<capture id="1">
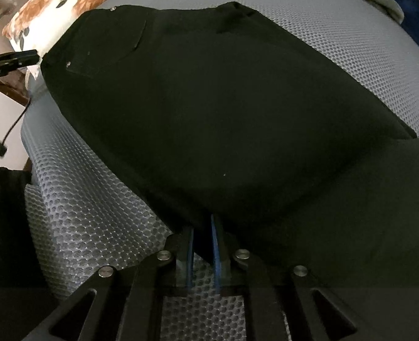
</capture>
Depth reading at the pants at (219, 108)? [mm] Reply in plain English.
The depth of the pants at (219, 108) is 137 mm.
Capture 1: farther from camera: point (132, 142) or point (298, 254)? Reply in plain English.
For point (132, 142) versus point (298, 254), the deeper object is point (132, 142).
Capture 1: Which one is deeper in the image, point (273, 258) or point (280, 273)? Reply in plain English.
Checking point (280, 273) against point (273, 258), the farther from the camera turns out to be point (273, 258).
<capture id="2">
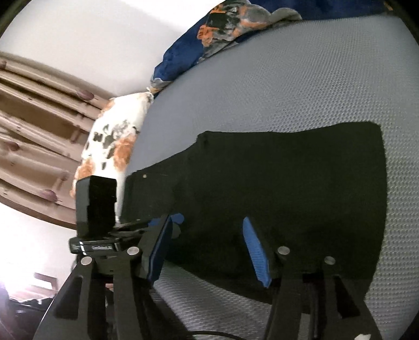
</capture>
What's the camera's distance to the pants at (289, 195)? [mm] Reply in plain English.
The distance between the lens and the pants at (289, 195) is 173 mm.
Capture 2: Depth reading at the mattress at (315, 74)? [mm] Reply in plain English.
The picture puts the mattress at (315, 74) at a depth of 186 mm.
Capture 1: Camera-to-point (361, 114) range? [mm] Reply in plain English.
Looking through the camera, point (361, 114) is about 120 mm away.
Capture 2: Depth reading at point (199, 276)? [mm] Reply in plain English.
The camera depth at point (199, 276) is 213 mm.
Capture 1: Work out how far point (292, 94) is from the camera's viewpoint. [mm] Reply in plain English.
The camera is separated from point (292, 94) by 134 mm.
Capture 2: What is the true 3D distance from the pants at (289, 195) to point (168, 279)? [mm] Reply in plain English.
Between the pants at (289, 195) and point (168, 279), the distance is 215 mm.
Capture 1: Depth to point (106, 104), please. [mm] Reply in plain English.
In camera coordinates, point (106, 104) has a depth of 162 mm.
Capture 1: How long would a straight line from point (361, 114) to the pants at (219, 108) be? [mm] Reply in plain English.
distance from point (361, 114) to the pants at (219, 108) is roughly 125 mm
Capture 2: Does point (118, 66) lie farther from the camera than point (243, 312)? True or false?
True
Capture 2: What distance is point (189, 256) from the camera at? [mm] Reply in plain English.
Point (189, 256) lies at roughly 239 mm from the camera.
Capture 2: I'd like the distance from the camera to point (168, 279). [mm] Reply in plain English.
The camera is separated from point (168, 279) by 215 mm.
